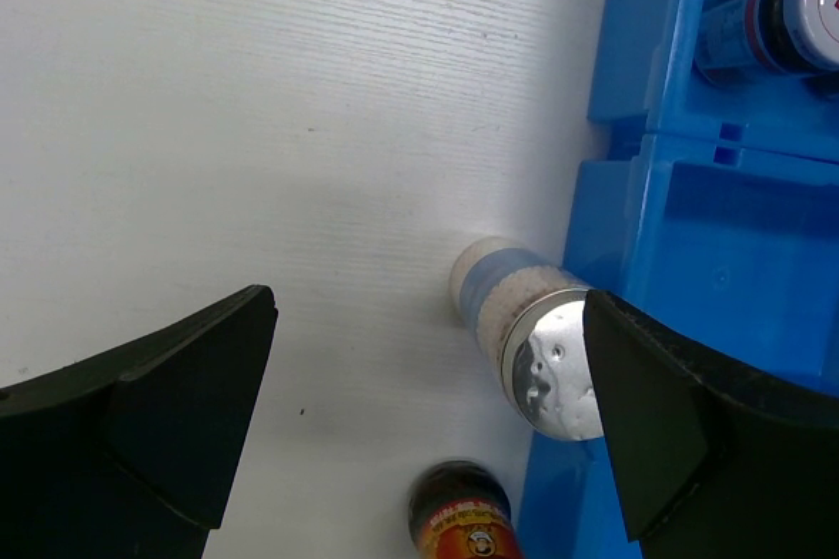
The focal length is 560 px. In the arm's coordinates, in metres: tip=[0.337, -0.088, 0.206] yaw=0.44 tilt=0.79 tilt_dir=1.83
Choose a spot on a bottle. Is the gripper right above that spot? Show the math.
Bottle: at (832, 10)
Where the gripper would land: (382, 230)
Gap right in the picture ≈ 0.202 m
Gap up in the picture ≈ 0.110 m
Picture right, in the arm's axes = (cos(yaw), sin(yaw)) = (cos(0.44), sin(0.44)) = (0.905, 0.426)
Picture up, in the arm's axes = (-sin(yaw), cos(yaw)) = (-0.426, 0.905)
Move = gap right × picture right + gap up × picture up = 0.202 × (0.905, 0.426) + 0.110 × (-0.426, 0.905) = (0.136, 0.186) m
New position = tip + move = (0.337, -0.088) + (0.136, 0.186) = (0.473, 0.098) m
Length of the move = √(0.136² + 0.186²) = 0.230 m
Lined up (within 0.02 m)? 0.230 ≥ 0.02, so no
